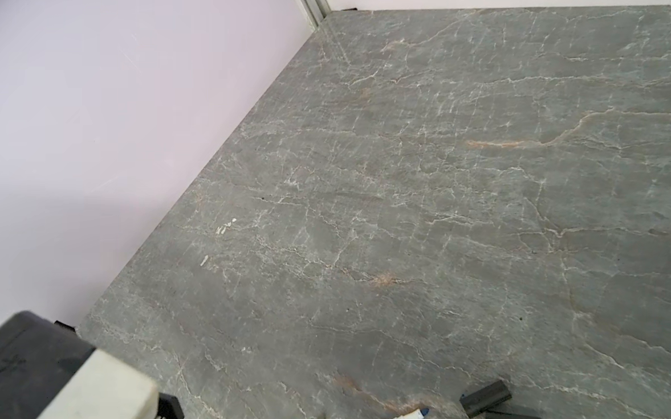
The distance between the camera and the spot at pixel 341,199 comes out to forty-seven centimetres.
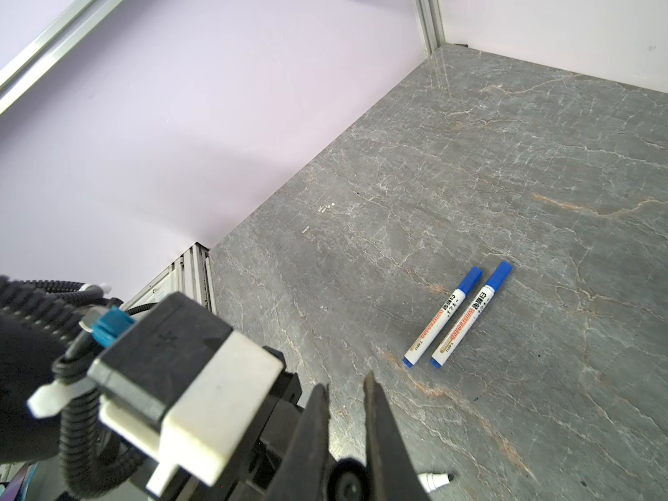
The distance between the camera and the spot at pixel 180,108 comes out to fifty-two centimetres.
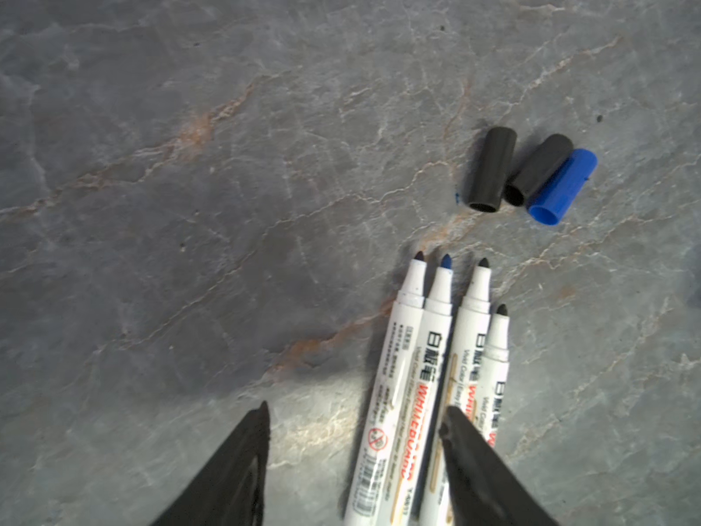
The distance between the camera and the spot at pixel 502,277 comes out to fifteen centimetres.
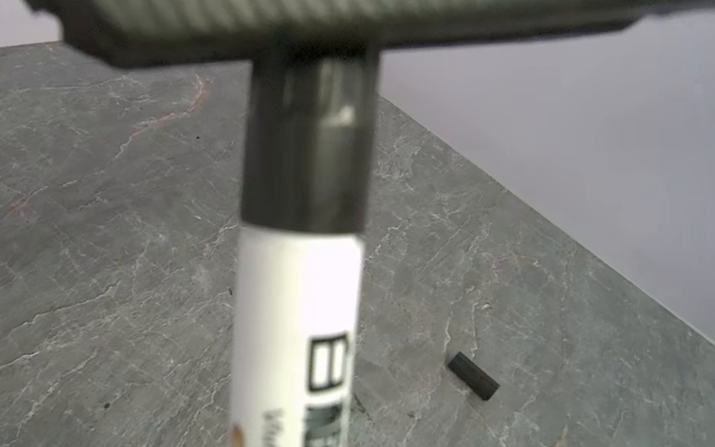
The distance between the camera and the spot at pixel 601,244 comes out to sixty-four centimetres.
